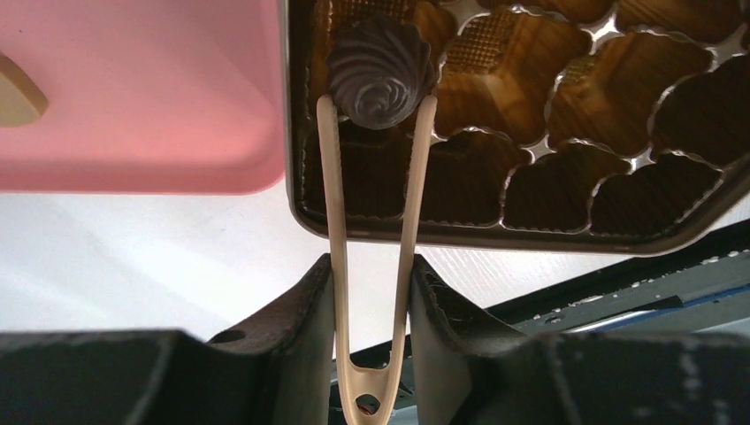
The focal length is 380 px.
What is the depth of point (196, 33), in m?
0.15
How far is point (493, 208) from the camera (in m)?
0.17
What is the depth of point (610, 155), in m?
0.15
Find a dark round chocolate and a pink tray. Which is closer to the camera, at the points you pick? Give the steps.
Dark round chocolate: pixel (381, 73), depth ≈ 10.4 cm
Pink tray: pixel (155, 71), depth ≈ 16.1 cm
Compare the depths: 10.4 < 16.1
Answer: dark round chocolate
